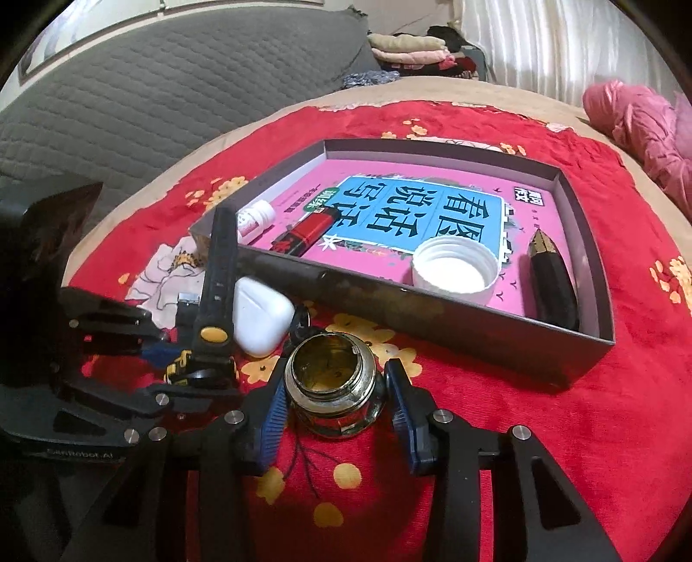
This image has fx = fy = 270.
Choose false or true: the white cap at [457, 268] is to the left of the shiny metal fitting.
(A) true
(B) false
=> (B)
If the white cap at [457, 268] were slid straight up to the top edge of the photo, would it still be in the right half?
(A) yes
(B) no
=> (A)
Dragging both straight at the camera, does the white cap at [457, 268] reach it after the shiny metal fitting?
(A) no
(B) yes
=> (B)
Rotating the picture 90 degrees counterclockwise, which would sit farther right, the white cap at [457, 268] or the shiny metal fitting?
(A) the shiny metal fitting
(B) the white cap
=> (A)
